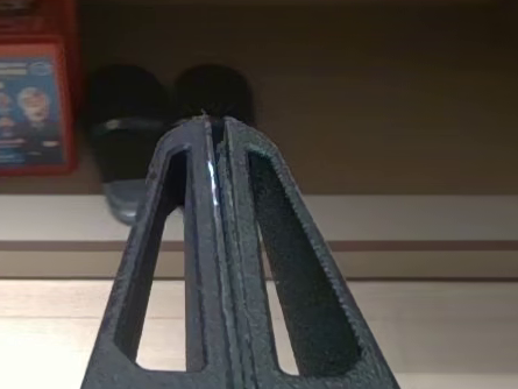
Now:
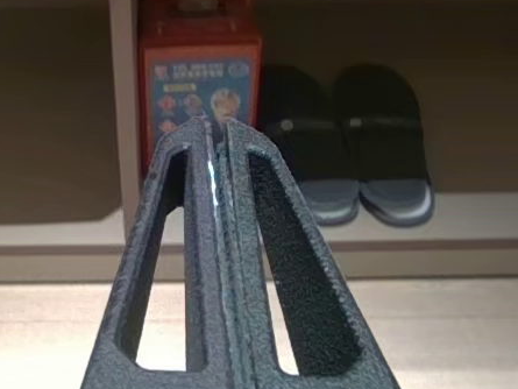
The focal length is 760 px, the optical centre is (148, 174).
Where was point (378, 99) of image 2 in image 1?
[212, 101]
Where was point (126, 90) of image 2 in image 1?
out of view
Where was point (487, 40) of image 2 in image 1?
[342, 43]
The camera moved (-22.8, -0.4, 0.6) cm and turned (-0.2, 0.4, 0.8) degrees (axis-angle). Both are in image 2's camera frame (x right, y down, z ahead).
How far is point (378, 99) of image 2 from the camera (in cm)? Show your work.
In image 1: (212, 101)
Lens distortion: small
Without the rotation = (212, 101) rotated by (0.2, -0.4, -0.8) degrees = (206, 98)
Parallax in x = 206 - 378 = -172 px
Pixels from centre = 206 - 148 = 58 px
Depth = (focal length * move right - pixels from centre * move ahead) / parallax = (760 * (-22.8) - 58 * 0.6) / (-172) = (-17328 - 34.8) / (-172) = -17362.8 / (-172) = 100.9 cm
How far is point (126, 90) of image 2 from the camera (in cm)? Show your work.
In image 1: out of view, so can't triangulate
Depth by eye ~ 72.3 cm
